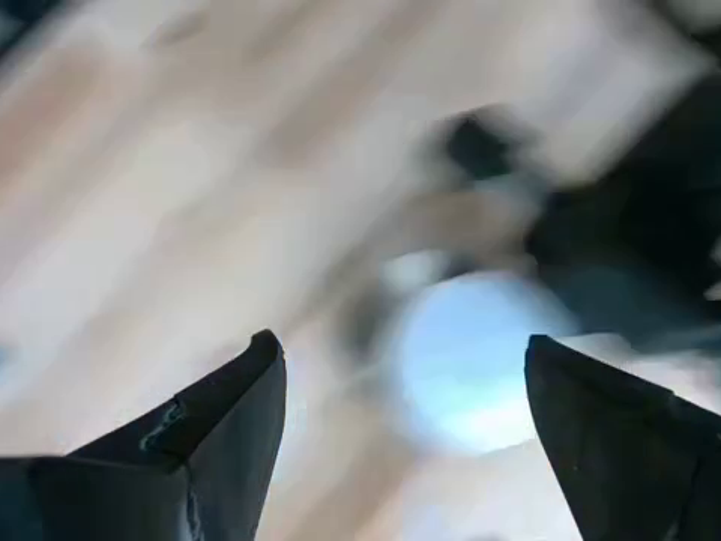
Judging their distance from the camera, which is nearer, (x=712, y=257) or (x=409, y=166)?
(x=712, y=257)

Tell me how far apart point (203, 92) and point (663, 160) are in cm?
25.7

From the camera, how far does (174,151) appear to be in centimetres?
30.4

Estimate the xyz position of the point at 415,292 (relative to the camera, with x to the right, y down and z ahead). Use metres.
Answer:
(0.034, 0.014, 0.301)

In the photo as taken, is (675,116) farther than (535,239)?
No

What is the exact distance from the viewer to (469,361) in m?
0.230

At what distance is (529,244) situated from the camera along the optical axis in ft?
0.745

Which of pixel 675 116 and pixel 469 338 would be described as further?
pixel 469 338

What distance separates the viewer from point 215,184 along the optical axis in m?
0.304

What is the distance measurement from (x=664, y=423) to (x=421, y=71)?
0.287 metres

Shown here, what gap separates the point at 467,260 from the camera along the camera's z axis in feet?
0.996

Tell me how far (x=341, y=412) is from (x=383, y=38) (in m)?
0.237

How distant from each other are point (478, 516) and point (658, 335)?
18.0 cm

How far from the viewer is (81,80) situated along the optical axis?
30.6cm

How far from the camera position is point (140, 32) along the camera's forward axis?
0.309 m

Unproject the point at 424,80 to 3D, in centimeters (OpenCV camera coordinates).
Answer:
(4.1, -12.1, 31.1)

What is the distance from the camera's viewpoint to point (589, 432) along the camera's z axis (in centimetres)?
8.0
